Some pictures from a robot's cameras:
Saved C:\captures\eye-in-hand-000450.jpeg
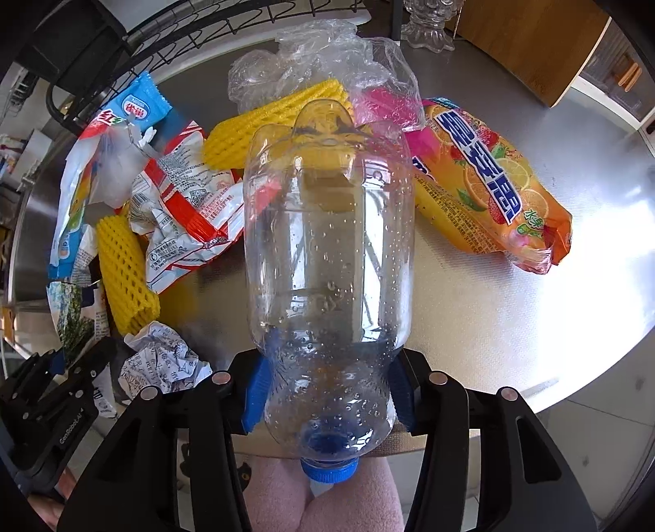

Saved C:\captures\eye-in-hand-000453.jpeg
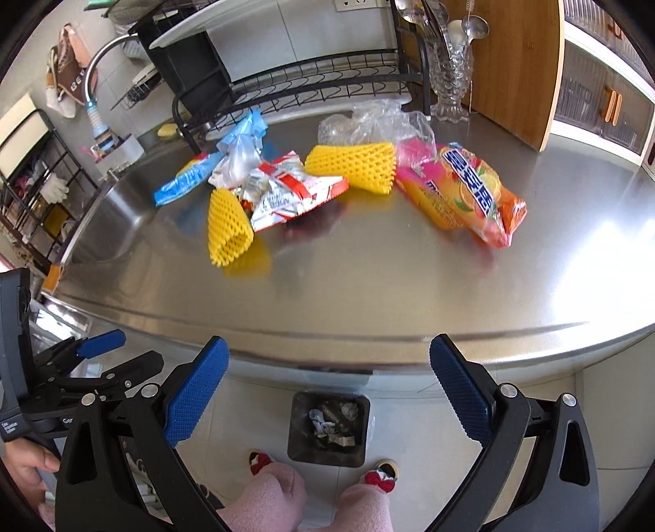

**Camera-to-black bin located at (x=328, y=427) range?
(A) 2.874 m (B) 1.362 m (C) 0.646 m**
C

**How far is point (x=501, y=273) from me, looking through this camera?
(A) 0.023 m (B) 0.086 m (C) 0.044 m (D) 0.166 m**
D

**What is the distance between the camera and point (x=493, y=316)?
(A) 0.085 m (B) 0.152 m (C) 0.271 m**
B

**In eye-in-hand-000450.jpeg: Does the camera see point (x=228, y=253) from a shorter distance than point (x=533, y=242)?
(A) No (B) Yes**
A

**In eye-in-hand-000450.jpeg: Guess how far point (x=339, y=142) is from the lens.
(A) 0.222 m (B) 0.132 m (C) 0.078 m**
C

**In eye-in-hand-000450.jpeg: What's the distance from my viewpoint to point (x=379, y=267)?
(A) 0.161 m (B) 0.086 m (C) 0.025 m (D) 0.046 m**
B

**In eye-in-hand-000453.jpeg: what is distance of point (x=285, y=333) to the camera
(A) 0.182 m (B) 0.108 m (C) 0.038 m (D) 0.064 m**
A

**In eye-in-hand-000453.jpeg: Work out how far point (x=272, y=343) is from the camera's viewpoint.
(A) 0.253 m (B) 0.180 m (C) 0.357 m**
B

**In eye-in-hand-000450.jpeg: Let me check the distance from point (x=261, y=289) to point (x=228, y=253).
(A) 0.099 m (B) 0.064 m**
B

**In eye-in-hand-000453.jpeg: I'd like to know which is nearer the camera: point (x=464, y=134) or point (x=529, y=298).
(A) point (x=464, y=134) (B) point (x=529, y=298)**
B

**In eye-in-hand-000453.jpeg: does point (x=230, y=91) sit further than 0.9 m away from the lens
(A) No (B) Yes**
A

